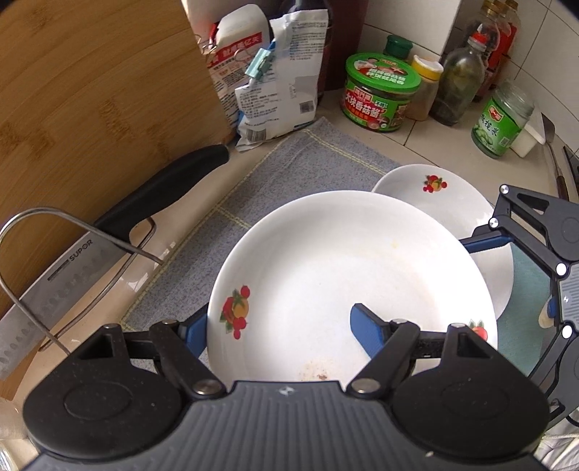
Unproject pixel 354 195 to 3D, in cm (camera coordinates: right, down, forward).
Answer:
(4.2, -3.0, 16.3)

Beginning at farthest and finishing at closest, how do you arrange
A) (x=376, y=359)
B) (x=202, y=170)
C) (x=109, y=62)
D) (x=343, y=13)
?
(x=343, y=13) → (x=202, y=170) → (x=109, y=62) → (x=376, y=359)

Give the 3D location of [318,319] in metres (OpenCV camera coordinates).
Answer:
(0.018, 0.043, 0.150)

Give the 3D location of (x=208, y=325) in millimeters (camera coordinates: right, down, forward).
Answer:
(-37, 39, 122)

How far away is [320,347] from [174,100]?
0.210 m

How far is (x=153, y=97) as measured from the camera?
0.168 m

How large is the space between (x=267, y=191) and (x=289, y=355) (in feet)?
0.593

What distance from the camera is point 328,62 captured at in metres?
0.311

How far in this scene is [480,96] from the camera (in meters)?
0.411

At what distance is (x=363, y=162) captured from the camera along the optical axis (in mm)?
302

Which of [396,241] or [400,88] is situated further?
[400,88]

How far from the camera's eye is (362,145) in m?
0.315

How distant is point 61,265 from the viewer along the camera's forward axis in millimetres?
141

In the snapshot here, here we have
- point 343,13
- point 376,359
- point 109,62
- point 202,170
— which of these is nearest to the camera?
point 376,359

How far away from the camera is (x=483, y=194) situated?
0.992 ft

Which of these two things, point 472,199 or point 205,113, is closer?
point 205,113

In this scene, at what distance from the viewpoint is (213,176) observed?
0.940ft

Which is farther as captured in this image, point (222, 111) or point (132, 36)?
point (222, 111)

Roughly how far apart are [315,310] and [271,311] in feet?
0.083

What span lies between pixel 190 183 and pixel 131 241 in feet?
0.227

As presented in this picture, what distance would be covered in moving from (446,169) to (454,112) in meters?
0.123

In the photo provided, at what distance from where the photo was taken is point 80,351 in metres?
0.064

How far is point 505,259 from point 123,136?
37.6 centimetres
